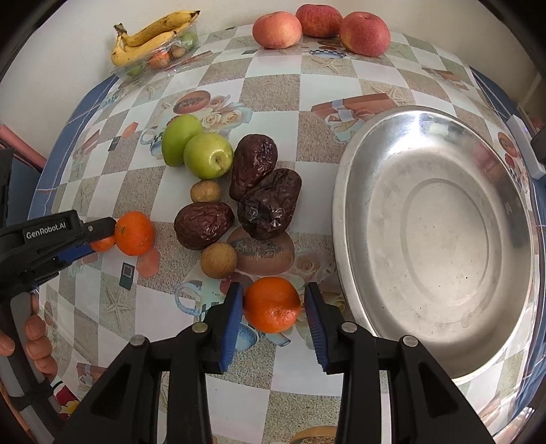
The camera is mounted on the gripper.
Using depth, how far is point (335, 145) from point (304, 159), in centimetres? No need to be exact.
About 3 centimetres apart.

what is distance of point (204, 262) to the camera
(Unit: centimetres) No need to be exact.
Point (204, 262) sits about 14 centimetres away.

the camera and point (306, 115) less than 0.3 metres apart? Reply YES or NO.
YES.

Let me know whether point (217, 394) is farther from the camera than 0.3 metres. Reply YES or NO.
NO.

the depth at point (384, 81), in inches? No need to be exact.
That's 7 inches.

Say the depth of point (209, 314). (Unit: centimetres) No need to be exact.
I'd estimate 9 centimetres.

